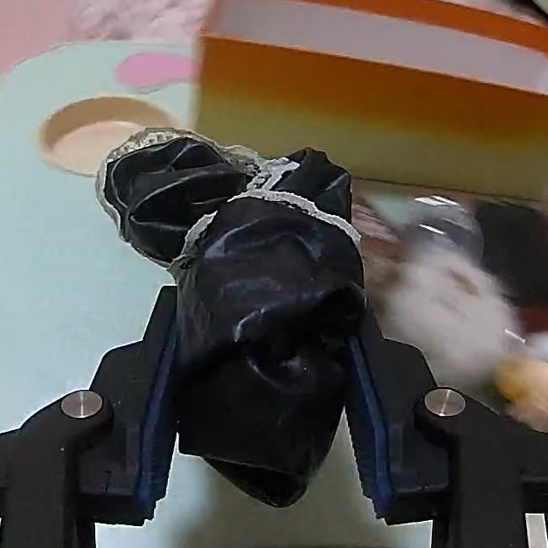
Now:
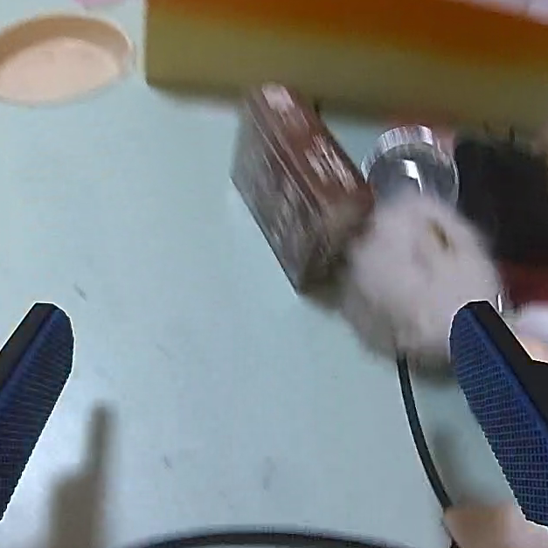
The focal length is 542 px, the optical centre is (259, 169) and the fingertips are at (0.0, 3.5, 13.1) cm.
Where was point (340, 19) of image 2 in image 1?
[369, 100]
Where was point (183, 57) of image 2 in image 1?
[233, 135]
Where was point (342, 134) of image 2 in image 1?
[374, 200]
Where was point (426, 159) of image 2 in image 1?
[449, 221]
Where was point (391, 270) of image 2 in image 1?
[421, 309]
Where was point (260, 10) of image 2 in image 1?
[298, 93]
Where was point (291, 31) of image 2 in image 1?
[325, 112]
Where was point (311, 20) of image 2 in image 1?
[344, 101]
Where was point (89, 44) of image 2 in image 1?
[137, 123]
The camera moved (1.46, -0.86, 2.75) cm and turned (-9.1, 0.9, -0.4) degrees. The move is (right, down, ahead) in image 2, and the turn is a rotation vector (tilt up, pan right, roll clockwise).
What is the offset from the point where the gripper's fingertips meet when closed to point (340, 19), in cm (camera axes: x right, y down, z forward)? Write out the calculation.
In image 1: (369, 100)
Lens distortion: small
Corrected for the turn = (369, 100) rotated by (9.1, -0.9, 0.4) degrees = (364, 11)
Disparity in x = 364 − 340 = 24 px
Pixels from centre = 364 − 259 = 105 px
Depth = (focal length × move right − pixels from centre × move ahead) ÷ disparity = (542 × 1.46 − 105 × 2.75) ÷ 24 = (791.32 − 288.75) ÷ 24 = 502.57 ÷ 24 = 20.9 cm
Right of the camera ≈ 3.2 cm
Down from the camera ≈ -6.0 cm
From the fingertips = (right, down, depth) − fingertips = (3.2, -6.0, 20.9) − (0.0, 3.5, 13.1) = (3.2, -9.5, 7.8) cm
Between the fingers? no
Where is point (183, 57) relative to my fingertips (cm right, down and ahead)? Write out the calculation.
In image 1: (233, 135)
Lens distortion: small
Corrected for the turn = (233, 135) rotated by (9.1, -0.9, 0.4) degrees = (224, 47)
Disparity in x = 224 − 183 = 41 px
Pixels from centre = 224 − 259 = -35 px
Depth = (focal length × move right − pixels from centre × move ahead) ÷ disparity = (542 × 1.46 − (-35) × 2.75) ÷ 41 = (791.32 − (-96.25)) ÷ 41 = 887.57 ÷ 41 = 21.6 cm
Right of the camera ≈ -3.1 cm
Down from the camera ≈ -4.6 cm
From the fingertips = (right, down, depth) − fingertips = (-3.1, -4.6, 21.6) − (0.0, 3.5, 13.1) = (-3.1, -8.1, 8.5) cm
Between the fingers? no
